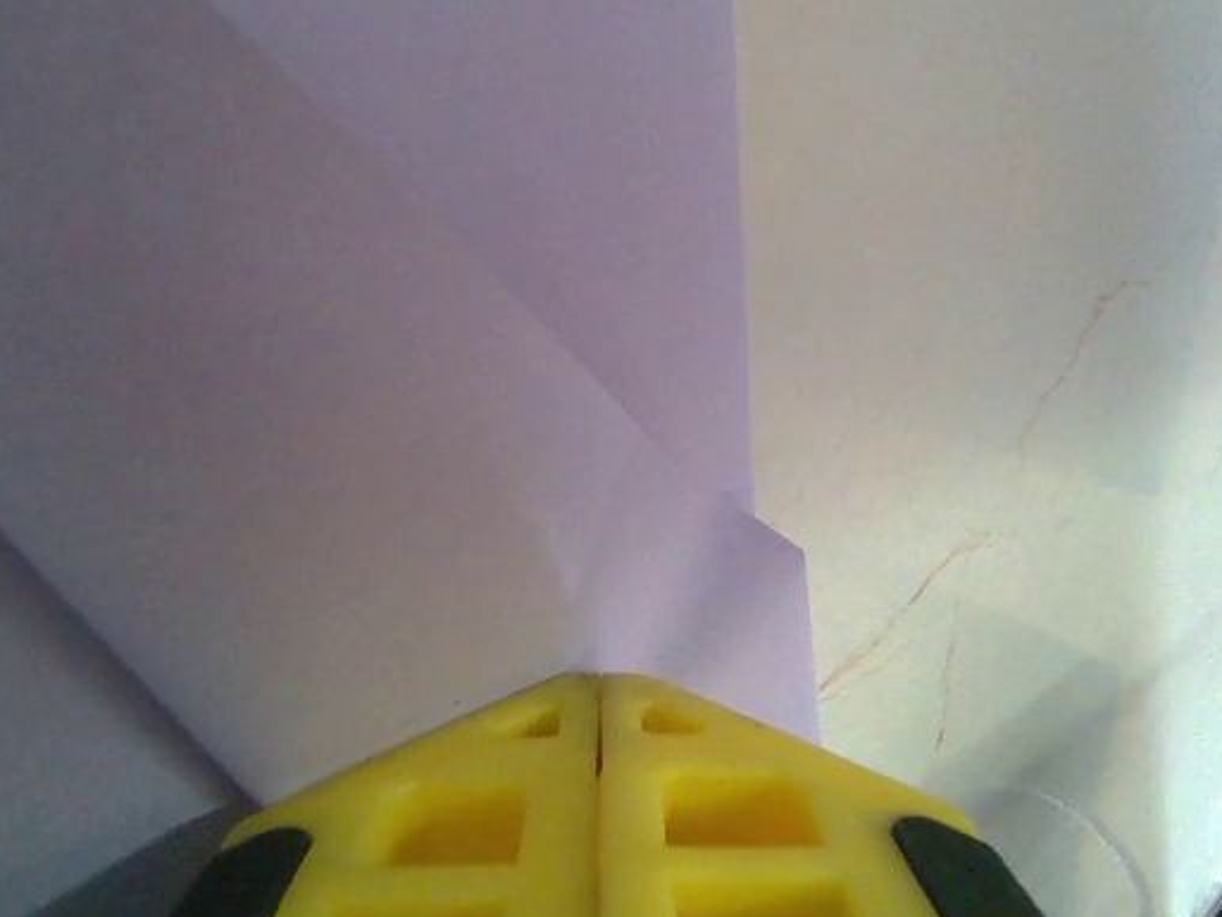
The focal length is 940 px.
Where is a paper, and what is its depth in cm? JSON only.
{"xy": [206, 358], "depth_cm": 6.1}
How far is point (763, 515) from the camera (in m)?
0.11
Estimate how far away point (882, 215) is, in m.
0.11
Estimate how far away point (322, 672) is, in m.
0.07
